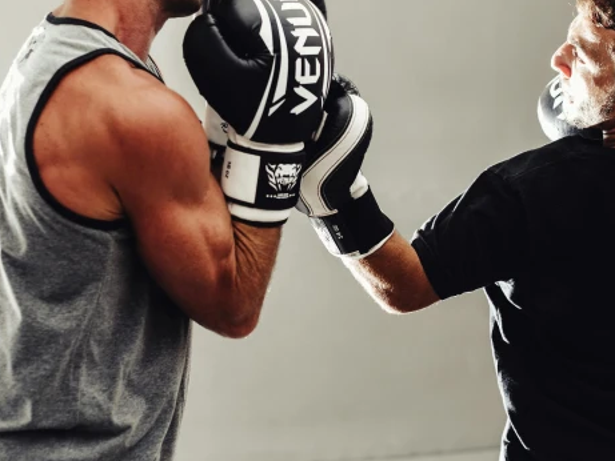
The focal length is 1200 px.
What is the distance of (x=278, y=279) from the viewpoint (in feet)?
13.2

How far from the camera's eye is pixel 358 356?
13.7ft

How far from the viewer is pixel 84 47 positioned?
147 cm

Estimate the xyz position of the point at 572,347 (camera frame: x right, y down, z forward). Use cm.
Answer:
(41, 18, 186)

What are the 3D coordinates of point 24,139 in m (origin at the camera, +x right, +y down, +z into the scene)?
(-0.33, -0.11, 1.42)

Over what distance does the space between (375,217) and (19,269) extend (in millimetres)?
624

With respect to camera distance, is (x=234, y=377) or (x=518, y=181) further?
(x=234, y=377)

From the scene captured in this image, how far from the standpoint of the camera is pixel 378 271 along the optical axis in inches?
74.7

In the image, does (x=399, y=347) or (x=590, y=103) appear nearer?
(x=590, y=103)

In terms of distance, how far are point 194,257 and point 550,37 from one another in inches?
123

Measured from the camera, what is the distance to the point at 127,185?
4.68 feet

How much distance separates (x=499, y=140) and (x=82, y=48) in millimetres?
2977

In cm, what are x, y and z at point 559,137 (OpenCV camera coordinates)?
(42, -16, 200)

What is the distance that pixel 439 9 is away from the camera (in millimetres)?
4107

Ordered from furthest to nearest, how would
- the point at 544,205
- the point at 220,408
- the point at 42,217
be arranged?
the point at 220,408 > the point at 544,205 > the point at 42,217

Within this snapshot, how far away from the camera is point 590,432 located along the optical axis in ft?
6.10

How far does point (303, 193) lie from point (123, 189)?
44 cm

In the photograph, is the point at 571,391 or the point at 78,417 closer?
the point at 78,417

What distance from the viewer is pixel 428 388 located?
14.1 ft

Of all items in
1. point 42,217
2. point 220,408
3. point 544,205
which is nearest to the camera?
point 42,217

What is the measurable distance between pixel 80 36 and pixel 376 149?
8.71ft

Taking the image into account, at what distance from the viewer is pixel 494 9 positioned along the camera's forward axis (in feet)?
13.8

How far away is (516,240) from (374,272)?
0.76 feet
